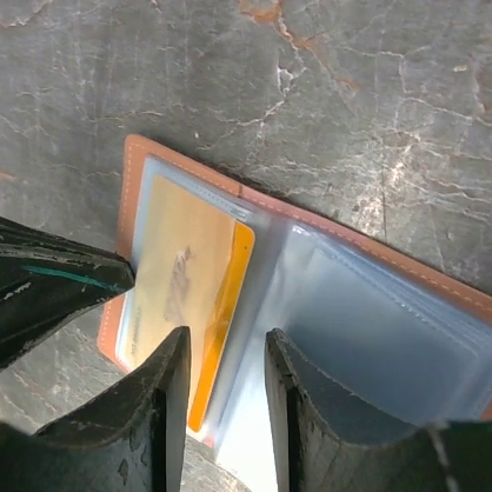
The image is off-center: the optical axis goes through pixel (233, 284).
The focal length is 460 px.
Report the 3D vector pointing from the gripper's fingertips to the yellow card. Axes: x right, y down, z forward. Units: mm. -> [-11, -30, 13]
